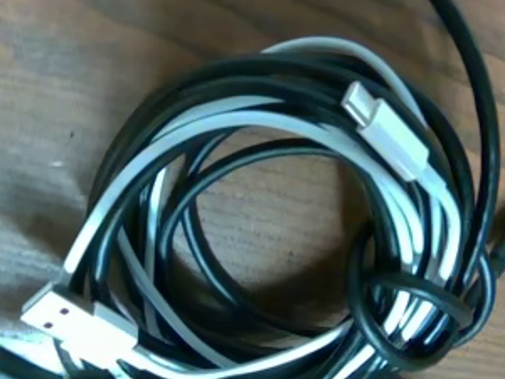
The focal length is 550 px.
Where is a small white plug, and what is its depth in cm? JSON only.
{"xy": [384, 128], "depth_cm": 11.5}
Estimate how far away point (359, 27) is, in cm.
16.5
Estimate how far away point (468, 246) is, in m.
0.141
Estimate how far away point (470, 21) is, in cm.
16.9
